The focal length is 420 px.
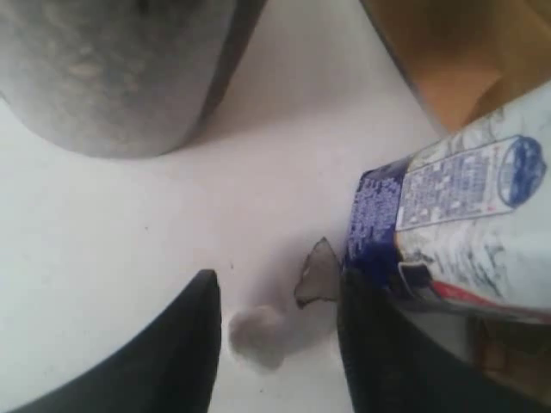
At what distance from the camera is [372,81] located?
0.179m

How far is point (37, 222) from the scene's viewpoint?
129mm

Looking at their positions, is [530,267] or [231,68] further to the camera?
[231,68]

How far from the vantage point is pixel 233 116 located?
15.7 centimetres

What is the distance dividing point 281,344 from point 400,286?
46mm

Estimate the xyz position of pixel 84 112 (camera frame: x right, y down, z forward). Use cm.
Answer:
(-4.5, -1.8, 10.2)

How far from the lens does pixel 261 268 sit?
14.6cm

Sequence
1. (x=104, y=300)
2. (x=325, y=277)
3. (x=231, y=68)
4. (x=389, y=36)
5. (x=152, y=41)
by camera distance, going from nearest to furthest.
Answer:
(x=152, y=41) < (x=231, y=68) < (x=104, y=300) < (x=325, y=277) < (x=389, y=36)

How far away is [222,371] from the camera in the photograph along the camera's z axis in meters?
0.134

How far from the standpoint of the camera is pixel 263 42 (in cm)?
16.9

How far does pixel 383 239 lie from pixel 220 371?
6.5 cm

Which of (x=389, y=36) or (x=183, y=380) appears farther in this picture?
(x=389, y=36)

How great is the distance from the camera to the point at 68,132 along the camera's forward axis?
11.9 cm

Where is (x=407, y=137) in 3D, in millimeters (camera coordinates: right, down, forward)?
(55, -21, 177)

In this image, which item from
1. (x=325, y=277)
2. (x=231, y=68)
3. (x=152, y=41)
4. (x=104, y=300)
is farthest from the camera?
(x=325, y=277)

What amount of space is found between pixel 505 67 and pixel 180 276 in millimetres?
119

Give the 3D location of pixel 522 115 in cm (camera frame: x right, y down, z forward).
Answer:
(5.3, -1.5, 9.2)

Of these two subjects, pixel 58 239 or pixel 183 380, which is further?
pixel 58 239

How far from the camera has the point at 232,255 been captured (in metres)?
0.144

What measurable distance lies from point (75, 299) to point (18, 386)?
0.086 ft

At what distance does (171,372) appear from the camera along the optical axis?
0.070 m

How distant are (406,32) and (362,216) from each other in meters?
0.075

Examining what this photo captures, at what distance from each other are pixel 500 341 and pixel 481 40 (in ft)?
0.329
